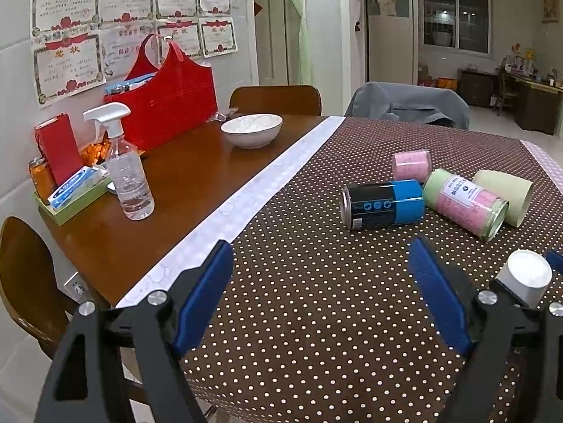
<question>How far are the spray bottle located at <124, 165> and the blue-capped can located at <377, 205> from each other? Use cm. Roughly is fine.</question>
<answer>It comes to 42cm.</answer>
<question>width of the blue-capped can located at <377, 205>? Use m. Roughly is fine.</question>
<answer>I'd estimate 0.06m.</answer>
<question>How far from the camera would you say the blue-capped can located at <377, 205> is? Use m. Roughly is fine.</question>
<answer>It's roughly 0.36m from the lens.</answer>
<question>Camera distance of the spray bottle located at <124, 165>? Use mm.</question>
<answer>The camera is 382mm from the spray bottle located at <124, 165>.</answer>
